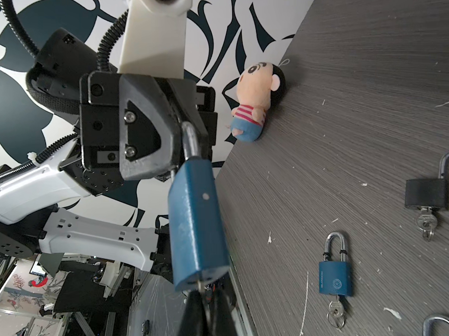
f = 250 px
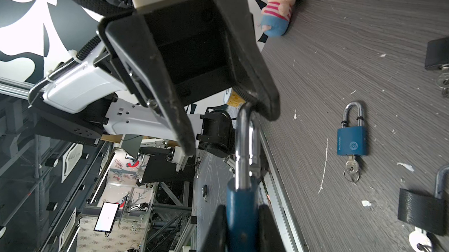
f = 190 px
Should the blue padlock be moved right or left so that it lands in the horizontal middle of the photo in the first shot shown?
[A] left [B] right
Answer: [A]
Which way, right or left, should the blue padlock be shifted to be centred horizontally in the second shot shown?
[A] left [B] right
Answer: [A]
